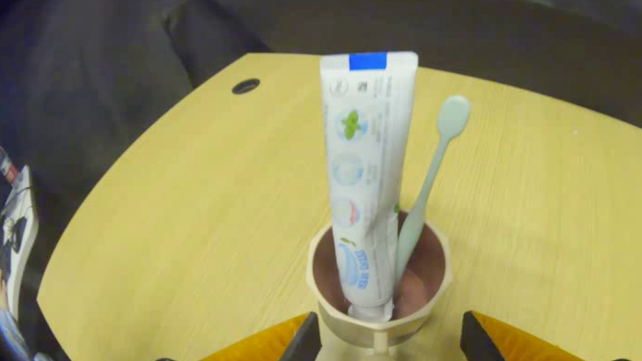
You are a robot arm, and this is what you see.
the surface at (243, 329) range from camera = 8.4 inches
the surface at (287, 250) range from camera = 10.1 inches
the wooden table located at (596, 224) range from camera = 7.6 inches
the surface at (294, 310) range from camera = 8.5 inches
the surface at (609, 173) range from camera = 8.8 inches
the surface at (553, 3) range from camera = 9.1 inches
